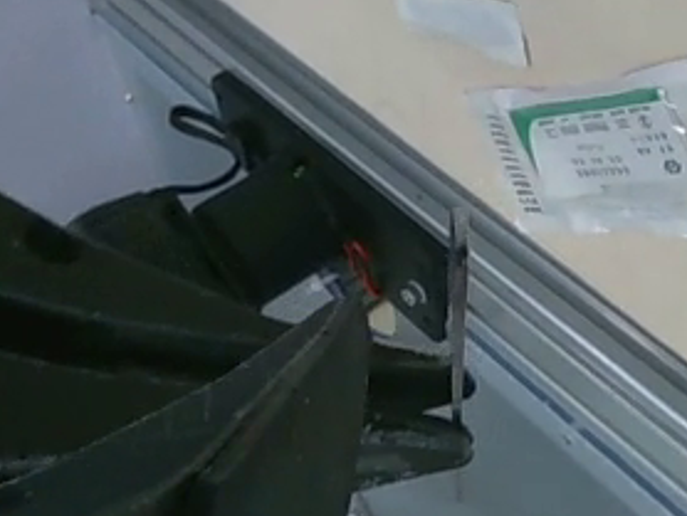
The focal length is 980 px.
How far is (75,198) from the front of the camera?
819 mm

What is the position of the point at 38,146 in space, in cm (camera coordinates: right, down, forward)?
(-22.1, -8.4, 77.4)

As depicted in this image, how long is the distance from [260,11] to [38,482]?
1.375 ft

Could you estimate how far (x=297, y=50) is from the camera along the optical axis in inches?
18.49

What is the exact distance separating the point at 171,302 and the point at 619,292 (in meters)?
0.212

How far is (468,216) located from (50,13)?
1.367 feet

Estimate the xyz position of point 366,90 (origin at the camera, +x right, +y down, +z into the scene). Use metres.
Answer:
(0.011, -0.074, 0.430)

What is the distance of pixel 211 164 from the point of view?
70.2 centimetres

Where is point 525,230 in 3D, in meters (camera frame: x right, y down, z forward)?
(0.071, -0.011, 0.376)

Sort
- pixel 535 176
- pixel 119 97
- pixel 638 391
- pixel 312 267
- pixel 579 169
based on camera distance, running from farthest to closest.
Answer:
pixel 119 97, pixel 312 267, pixel 638 391, pixel 535 176, pixel 579 169

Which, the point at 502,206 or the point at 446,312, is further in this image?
the point at 446,312

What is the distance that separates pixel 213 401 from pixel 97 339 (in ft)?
0.208

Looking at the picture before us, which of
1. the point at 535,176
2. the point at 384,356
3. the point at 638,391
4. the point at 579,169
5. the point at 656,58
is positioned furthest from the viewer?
the point at 638,391

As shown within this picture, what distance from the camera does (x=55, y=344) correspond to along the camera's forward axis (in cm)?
16.3

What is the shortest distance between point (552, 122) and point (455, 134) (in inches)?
2.82

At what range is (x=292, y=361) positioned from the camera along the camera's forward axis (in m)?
0.117

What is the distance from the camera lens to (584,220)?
33.6 centimetres

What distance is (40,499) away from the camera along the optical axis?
8.0 centimetres

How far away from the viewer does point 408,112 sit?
40.9 centimetres

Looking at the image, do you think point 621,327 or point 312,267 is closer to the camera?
point 621,327

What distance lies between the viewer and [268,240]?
0.500 metres

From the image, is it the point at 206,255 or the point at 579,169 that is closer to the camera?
the point at 579,169

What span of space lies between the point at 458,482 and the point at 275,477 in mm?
546
